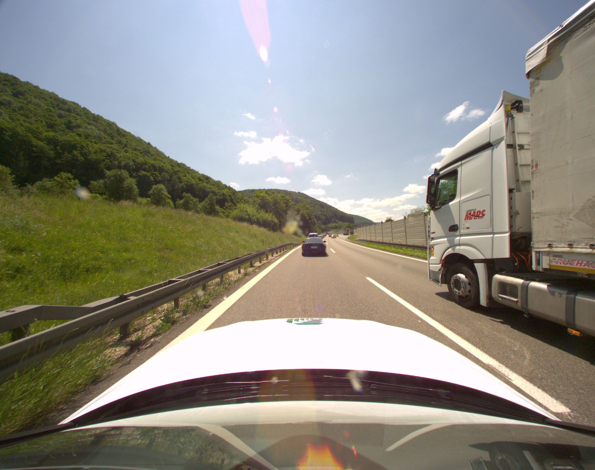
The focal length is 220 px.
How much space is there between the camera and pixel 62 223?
8722 mm

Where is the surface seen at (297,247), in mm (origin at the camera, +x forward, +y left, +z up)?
(29200, 561, -1769)

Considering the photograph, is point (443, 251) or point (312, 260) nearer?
point (443, 251)

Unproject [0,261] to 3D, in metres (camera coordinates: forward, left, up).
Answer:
(5.14, 6.94, -0.64)

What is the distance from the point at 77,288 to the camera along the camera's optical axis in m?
5.65

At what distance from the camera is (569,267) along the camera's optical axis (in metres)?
2.79

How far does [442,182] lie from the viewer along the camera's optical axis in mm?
5315

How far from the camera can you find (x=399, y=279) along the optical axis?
7.44 m

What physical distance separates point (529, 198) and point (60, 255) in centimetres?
1111

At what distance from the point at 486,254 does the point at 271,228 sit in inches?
2115

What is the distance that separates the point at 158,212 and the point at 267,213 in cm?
4768

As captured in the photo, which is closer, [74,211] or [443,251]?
[443,251]

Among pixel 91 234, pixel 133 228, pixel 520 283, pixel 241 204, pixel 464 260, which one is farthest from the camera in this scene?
pixel 241 204

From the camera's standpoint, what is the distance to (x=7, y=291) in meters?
4.69

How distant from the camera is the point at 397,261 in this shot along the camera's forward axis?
12475mm

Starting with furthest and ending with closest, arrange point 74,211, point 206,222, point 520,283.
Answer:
point 206,222
point 74,211
point 520,283

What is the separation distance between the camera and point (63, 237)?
7.42 meters

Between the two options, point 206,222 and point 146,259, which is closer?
point 146,259

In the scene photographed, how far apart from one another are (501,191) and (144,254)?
37.8ft

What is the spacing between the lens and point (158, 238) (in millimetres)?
12166

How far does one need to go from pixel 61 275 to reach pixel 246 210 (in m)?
46.4

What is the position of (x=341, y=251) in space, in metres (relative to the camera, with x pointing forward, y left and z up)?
(21.24, -3.79, -1.67)

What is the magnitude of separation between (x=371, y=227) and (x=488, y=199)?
112 feet
